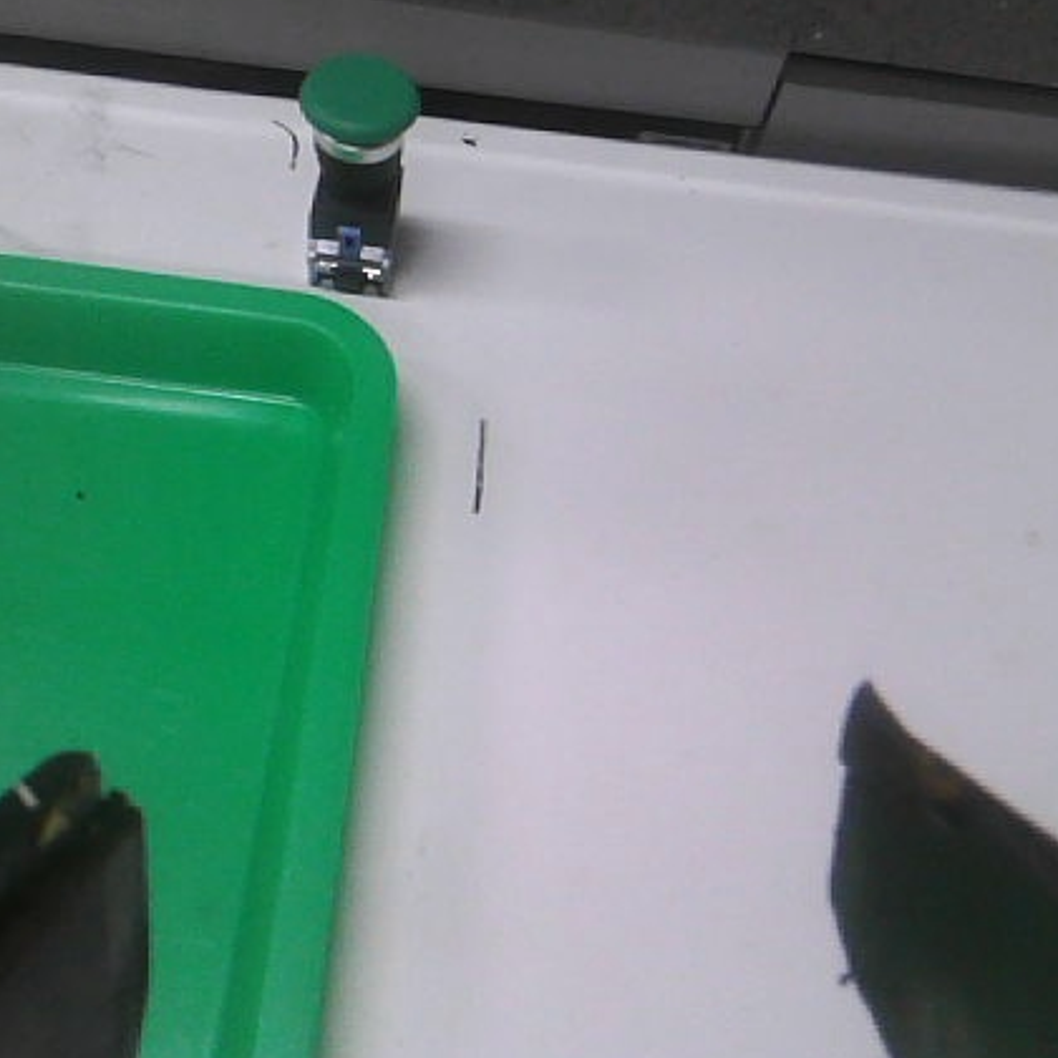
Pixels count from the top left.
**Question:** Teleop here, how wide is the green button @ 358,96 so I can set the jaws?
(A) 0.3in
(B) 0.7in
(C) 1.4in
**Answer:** (C)

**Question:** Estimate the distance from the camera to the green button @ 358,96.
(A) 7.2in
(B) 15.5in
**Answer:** (B)

